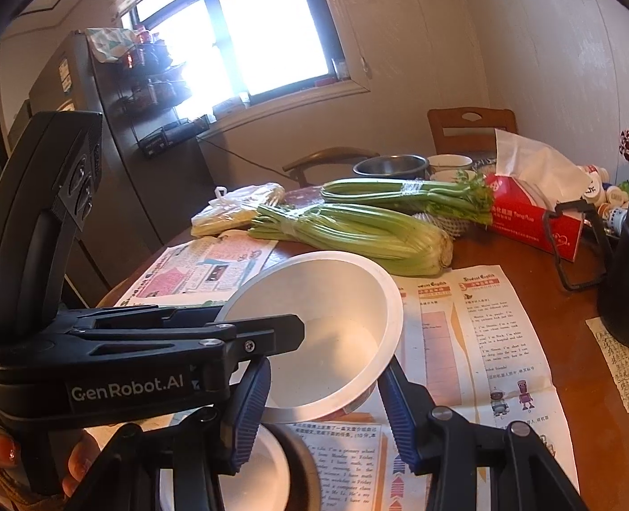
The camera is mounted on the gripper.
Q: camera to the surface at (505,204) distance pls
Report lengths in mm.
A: 320 mm
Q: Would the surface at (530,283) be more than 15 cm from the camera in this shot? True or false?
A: true
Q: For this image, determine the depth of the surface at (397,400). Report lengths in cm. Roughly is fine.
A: 8 cm
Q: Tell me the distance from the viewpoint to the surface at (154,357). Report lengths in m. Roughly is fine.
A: 0.06 m
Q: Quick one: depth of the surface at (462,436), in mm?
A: 56 mm
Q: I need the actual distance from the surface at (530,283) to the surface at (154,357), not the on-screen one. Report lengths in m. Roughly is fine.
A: 0.37 m
